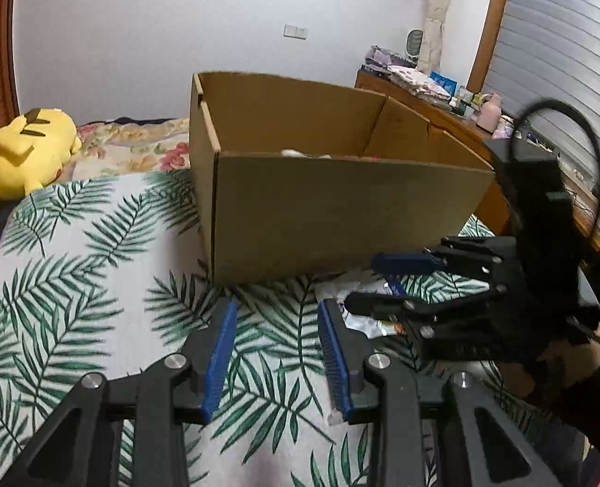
Check if the point at (85, 185) is closer to camera than the point at (281, 306).
Answer:
nope
The point at (207, 228) — depth? In metres, please. Round it. Tell me briefly.
Answer:
About 0.21 meters from the camera.
Is the point at (362, 211) further away from the camera than the point at (227, 410)?
Answer:
yep
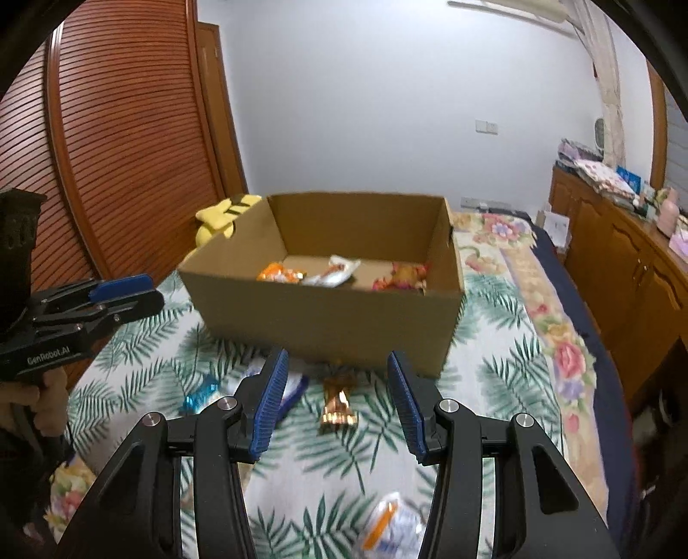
Check if the gold packet seen at (338, 409) is closer to camera than the point at (299, 225).
Answer:
yep
The point at (118, 193) — depth? In metres, please. Round it. Tell me briefly.
Answer:
About 0.62 meters from the camera.
Is the point at (557, 277) further away from the camera than the point at (395, 162)?
Answer:
nope
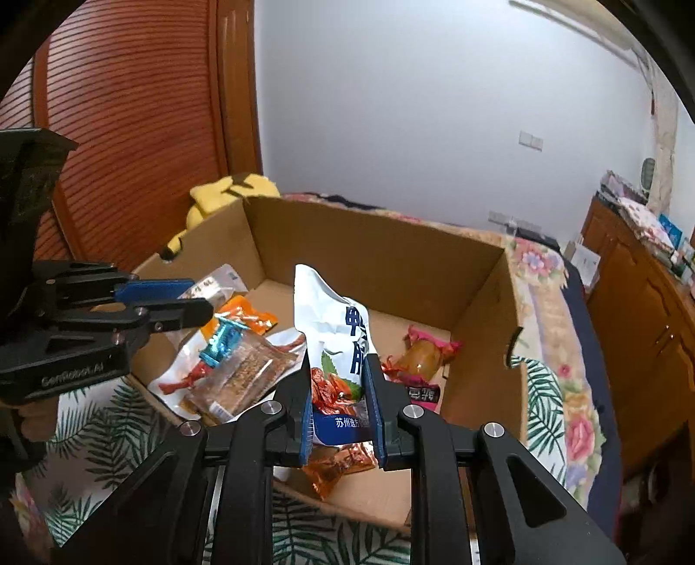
Check if the small blue candy seen at (222, 341) is closer to camera than the point at (531, 116).
Answer:
yep
The shiny orange foil packet seen at (339, 467) — depth? In metres, please. Round it. Tell me briefly.
Answer:
About 0.18 meters from the camera.
Is the point at (355, 92) further away from the camera than the pink-ended bun wrapper seen at (424, 357)?
Answer:
yep
